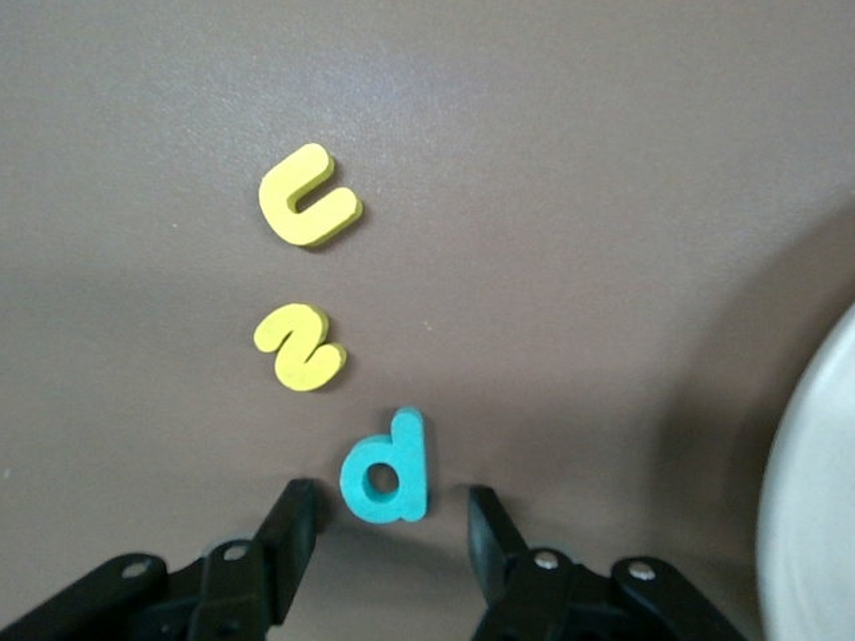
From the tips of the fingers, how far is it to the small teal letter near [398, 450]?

1.2 in.

